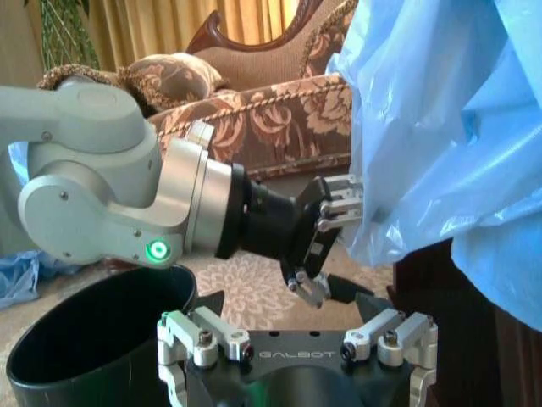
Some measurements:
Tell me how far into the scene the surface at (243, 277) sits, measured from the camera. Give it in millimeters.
978

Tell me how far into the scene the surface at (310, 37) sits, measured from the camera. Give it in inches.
56.7

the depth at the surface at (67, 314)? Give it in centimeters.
40.3

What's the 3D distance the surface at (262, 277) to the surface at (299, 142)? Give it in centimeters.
36.6

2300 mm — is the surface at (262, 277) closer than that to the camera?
Yep

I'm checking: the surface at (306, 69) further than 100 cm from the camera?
Yep

